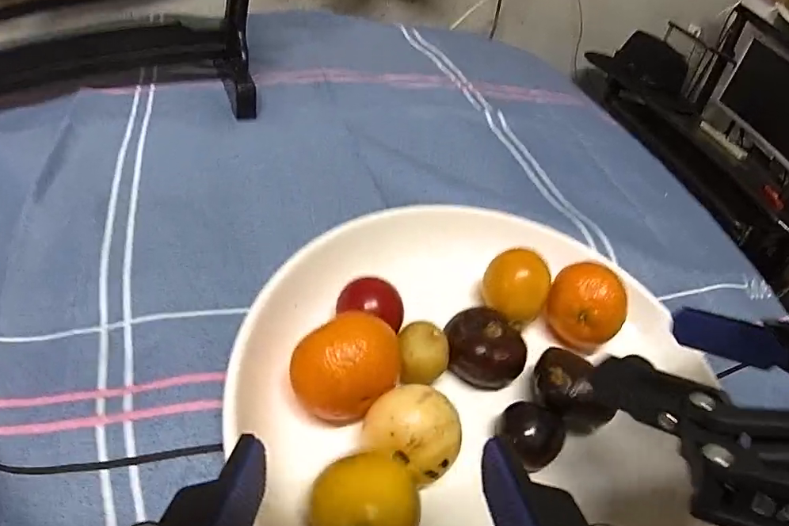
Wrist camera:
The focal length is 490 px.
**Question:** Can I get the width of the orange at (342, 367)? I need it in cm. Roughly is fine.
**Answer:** about 4 centimeters

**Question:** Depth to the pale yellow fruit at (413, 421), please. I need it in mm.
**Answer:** about 169 millimeters

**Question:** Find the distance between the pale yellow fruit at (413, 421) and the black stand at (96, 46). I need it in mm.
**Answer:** about 396 millimeters

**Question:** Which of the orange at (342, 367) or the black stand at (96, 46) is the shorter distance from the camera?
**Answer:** the orange

